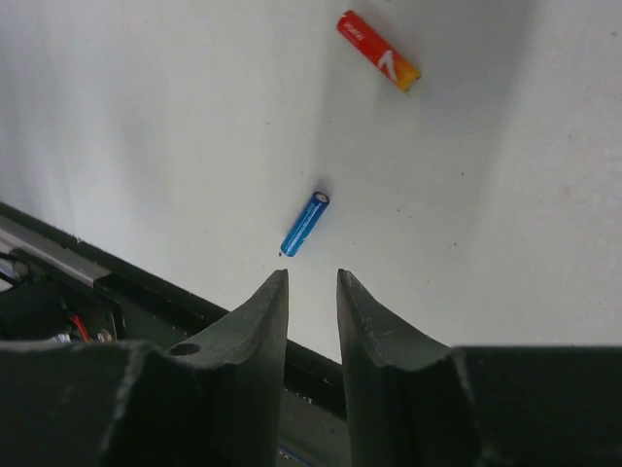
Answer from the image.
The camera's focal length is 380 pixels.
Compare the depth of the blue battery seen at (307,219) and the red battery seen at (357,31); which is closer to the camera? It's the red battery.
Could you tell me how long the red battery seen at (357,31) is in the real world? around 1.7 inches
